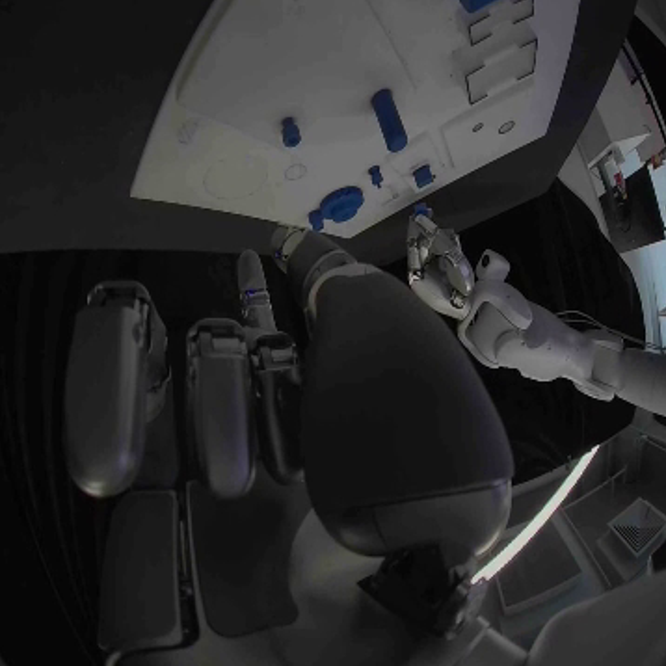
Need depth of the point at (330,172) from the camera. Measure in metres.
Around 0.247 metres.
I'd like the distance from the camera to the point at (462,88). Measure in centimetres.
The camera is 16.7 centimetres from the point at (462,88).
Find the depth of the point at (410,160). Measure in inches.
10.4 inches from the camera.
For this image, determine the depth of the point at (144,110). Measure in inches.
Roughly 4.2 inches.
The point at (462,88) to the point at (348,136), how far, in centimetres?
I get 11.6 centimetres.
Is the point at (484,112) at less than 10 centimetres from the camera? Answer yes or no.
No
